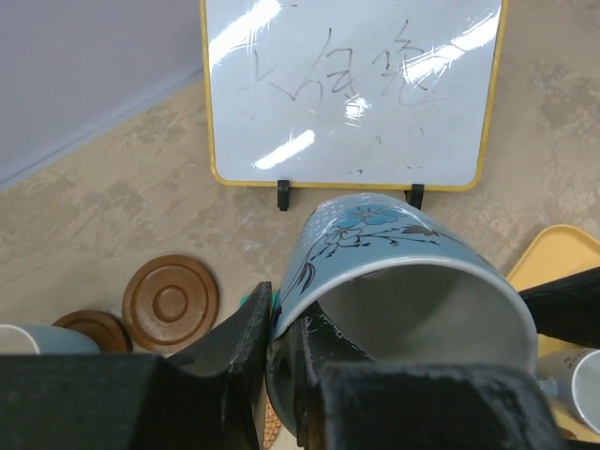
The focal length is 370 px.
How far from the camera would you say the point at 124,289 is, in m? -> 0.425 metres.
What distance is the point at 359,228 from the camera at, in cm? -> 11.6 centimetres.
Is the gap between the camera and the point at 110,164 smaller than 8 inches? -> No.
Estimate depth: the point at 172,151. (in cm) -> 46.8 centimetres.
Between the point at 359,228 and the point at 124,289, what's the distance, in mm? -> 392 millimetres.
